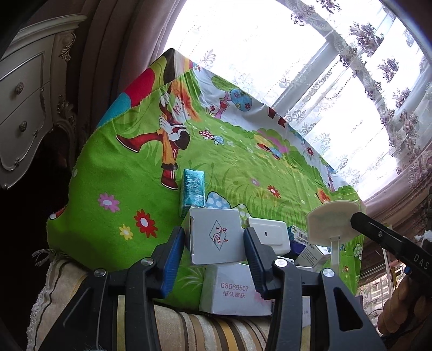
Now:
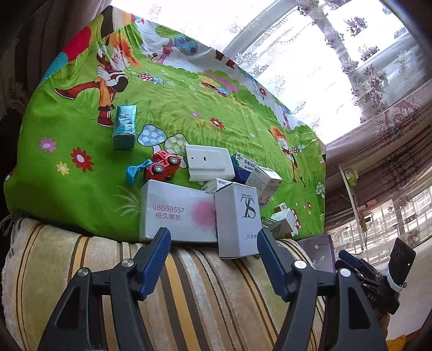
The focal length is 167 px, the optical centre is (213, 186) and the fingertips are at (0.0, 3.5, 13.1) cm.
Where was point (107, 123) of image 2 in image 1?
[172, 185]
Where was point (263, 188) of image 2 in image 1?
[315, 263]
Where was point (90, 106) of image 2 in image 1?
[153, 162]
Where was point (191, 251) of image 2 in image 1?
[247, 325]
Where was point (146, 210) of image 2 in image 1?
[214, 288]
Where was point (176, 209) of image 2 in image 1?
[242, 287]
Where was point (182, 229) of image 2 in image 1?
[245, 307]
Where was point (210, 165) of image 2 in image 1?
[270, 240]
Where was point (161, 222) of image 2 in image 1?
[227, 300]
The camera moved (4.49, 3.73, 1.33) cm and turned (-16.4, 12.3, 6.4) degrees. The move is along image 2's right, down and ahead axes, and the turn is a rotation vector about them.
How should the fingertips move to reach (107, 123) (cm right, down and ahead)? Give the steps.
In image 1: (172, 185)
Lens distortion: too large to triangulate
Estimated depth ≈ 20.2 cm
Right of the camera ≈ -15.9 cm
Down from the camera ≈ -9.5 cm
Offset = (right, down, depth) - fingertips = (-15.9, -9.5, 20.2) - (0.0, 3.5, 13.1) = (-15.9, -13.0, 7.1) cm
Between the fingers? no
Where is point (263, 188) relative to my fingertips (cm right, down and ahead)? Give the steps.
In image 1: (315, 263)
Lens distortion: too large to triangulate
Estimated depth ≈ 25.7 cm
Right of the camera ≈ 8.1 cm
Down from the camera ≈ 0.3 cm
Offset = (right, down, depth) - fingertips = (8.1, 0.3, 25.7) - (0.0, 3.5, 13.1) = (8.1, -3.2, 12.6) cm
Between the fingers? no
